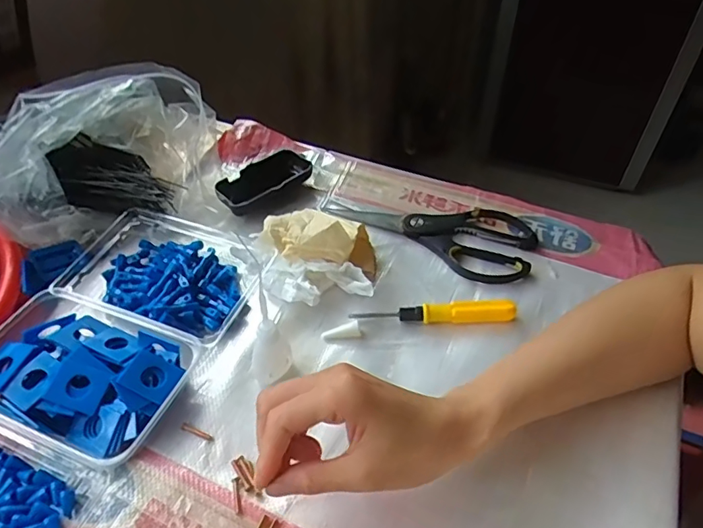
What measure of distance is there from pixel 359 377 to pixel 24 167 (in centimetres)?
40.9

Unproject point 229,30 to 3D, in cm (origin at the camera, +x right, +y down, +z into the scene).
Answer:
(-32.6, -62.2, 134.6)

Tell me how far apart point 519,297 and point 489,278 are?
3.3 centimetres

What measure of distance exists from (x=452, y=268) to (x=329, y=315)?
0.132 metres

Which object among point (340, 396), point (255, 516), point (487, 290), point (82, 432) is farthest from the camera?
point (487, 290)

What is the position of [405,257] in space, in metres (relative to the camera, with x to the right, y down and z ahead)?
(0.055, -0.007, 0.515)

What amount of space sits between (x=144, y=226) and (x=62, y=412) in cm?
21.0

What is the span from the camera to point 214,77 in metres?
1.492

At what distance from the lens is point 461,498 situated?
0.350 meters

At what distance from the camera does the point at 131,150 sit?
1.943 ft

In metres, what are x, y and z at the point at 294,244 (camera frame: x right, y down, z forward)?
(-0.053, -0.018, 0.471)

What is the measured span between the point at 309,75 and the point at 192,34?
33.0 cm

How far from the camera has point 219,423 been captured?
0.392 metres

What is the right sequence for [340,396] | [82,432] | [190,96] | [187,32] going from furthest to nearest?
[187,32] → [190,96] → [82,432] → [340,396]

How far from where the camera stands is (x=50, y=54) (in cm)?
78.3

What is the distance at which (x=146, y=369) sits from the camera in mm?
389

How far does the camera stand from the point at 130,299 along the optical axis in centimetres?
45.5

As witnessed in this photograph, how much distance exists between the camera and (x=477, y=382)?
0.343 metres

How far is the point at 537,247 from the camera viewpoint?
0.524 m

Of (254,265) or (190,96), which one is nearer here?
(254,265)

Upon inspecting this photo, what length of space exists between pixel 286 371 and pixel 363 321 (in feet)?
0.270

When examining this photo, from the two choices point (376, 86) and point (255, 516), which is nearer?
point (255, 516)

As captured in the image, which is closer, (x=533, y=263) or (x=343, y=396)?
(x=343, y=396)
